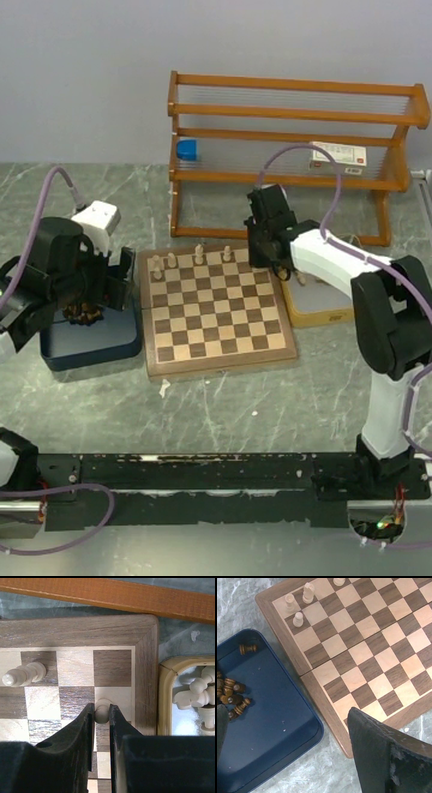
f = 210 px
What's the along-axis gap between the gripper tips and the square wooden chessboard at pixel <402, 664>?
A) 15.2 centimetres
B) 30.0 centimetres
A) 15.2 centimetres
Looking at this frame, how far are the fingertips from the dark blue square tray at pixel <284, 727>?
A) 19.1 centimetres
B) 10.2 centimetres
C) 2.9 centimetres
D) 5.5 centimetres
A) 19.1 centimetres
Is the square wooden chessboard at pixel <402, 664> leftwards compared to the claw?
A) Yes
B) No
B) No
